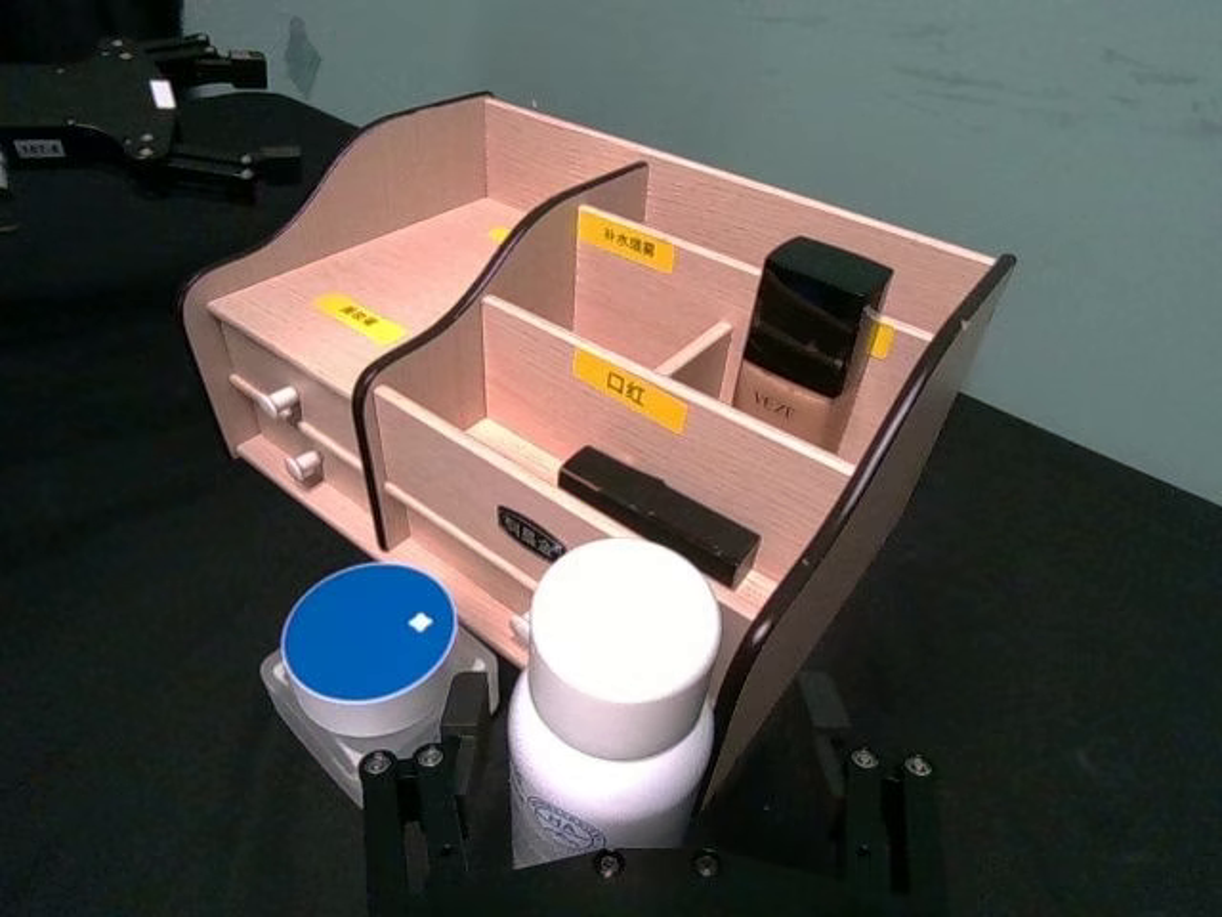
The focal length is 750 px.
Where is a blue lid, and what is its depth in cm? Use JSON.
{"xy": [371, 629], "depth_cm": 23.3}
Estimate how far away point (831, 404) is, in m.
0.258
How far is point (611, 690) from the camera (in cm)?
12.6
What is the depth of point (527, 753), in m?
0.151
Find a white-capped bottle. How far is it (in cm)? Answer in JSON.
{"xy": [608, 707], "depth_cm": 12.7}
